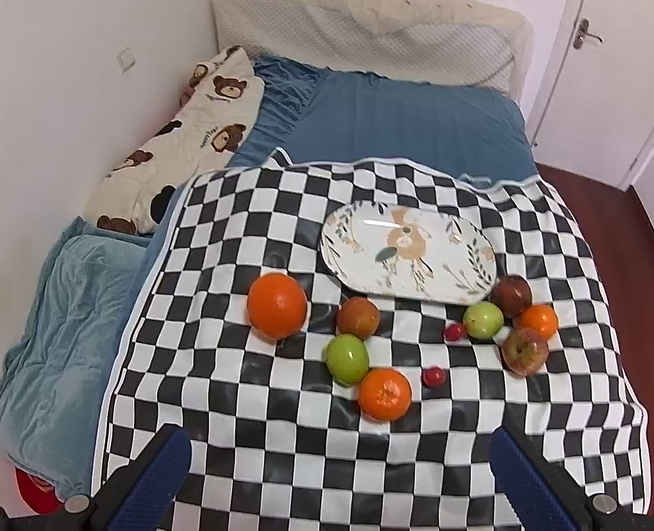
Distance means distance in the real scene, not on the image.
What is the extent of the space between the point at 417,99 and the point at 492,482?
151.5cm

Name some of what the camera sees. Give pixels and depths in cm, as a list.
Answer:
- red-green apple (524, 351): 41.3 cm
- black-and-white checkered cloth (336, 480): 38.8 cm
- large orange (277, 307): 44.1 cm
- reddish-brown apple (358, 317): 45.4 cm
- small tangerine (538, 321): 45.3 cm
- dark red apple (511, 296): 48.3 cm

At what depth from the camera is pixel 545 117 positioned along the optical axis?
1.68 meters

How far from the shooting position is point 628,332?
125.2cm

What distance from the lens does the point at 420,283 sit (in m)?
0.53

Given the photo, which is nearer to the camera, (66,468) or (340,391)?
(340,391)

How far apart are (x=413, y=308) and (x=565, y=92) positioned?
185.8 centimetres

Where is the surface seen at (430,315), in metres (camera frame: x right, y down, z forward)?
(0.146, 0.069, 0.496)

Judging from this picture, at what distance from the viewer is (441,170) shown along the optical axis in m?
1.21

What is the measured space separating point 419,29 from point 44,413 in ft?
6.53

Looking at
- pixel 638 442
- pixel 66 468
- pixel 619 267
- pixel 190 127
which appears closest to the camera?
pixel 638 442

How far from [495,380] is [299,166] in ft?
1.51

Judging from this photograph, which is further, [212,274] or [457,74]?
[457,74]

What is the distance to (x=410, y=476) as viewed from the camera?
1.279 ft

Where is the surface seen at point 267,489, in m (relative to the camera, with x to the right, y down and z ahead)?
(-0.075, 0.271, 0.381)

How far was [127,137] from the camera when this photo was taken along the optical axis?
45.27 inches

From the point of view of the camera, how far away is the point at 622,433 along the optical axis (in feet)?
1.26

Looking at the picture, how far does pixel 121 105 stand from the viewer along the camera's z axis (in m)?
1.08
